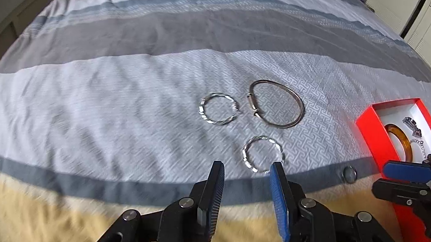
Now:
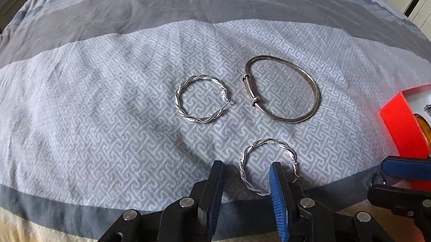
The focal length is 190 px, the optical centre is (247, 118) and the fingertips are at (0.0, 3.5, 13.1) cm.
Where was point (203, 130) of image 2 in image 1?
[219, 129]
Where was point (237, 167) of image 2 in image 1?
[242, 154]
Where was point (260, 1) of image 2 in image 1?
[262, 33]
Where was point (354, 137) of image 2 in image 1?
[328, 139]
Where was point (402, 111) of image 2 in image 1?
[372, 121]
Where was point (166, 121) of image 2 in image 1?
[193, 122]
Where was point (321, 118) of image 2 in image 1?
[303, 125]
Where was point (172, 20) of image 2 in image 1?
[193, 48]
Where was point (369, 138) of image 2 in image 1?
[342, 140]
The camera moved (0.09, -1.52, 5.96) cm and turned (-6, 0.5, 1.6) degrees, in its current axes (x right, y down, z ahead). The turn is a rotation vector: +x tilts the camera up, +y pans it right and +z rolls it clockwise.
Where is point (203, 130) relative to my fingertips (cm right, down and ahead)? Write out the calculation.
Same point in image 1: (219, 129)
Lens distortion: small
With the camera's turn undone = (219, 129) rotated by (6, -0.5, -1.6) degrees = (217, 110)
Shift in y = 110 − 130 = -20 px
Pixels from centre = 110 − 118 = -8 px
Depth = (focal length × move down − pixels from centre × move ahead) ÷ shift = (190 × (-1.52) − (-8) × 5.96) ÷ (-20) = (-288.8 − (-47.68)) ÷ (-20) = -241.12 ÷ (-20) = 12.1 cm
Right of the camera = (x − centre x) × depth ÷ focal length = (203 − 247) × 12.1 ÷ 190 = -2.8 cm
Down from the camera = (y − centre y) × depth ÷ focal length = (130 − 118) × 12.1 ÷ 190 = 0.8 cm
Offset = (right, down, depth) − fingertips = (-2.8, 0.8, 12.1) − (0.0, 3.5, 13.1) = (-2.8, -2.7, -1.0) cm
Between the fingers? no
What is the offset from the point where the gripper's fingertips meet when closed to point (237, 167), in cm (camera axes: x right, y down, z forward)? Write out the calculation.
Same point in image 1: (242, 154)
Lens distortion: small
With the camera's turn undone = (242, 154) rotated by (6, -0.5, -1.6) degrees = (241, 134)
Shift in y = 134 − 167 = -33 px
Pixels from centre = 134 − 118 = 16 px
Depth = (focal length × move down − pixels from centre × move ahead) ÷ shift = (190 × (-1.52) − 16 × 5.96) ÷ (-33) = (-288.8 − 95.36) ÷ (-33) = -384.16 ÷ (-33) = 11.6 cm
Right of the camera = (x − centre x) × depth ÷ focal length = (237 − 247) × 11.6 ÷ 190 = -0.6 cm
Down from the camera = (y − centre y) × depth ÷ focal length = (167 − 118) × 11.6 ÷ 190 = 3.0 cm
Offset = (right, down, depth) − fingertips = (-0.6, 3.0, 11.6) − (0.0, 3.5, 13.1) = (-0.6, -0.5, -1.5) cm
Between the fingers? yes
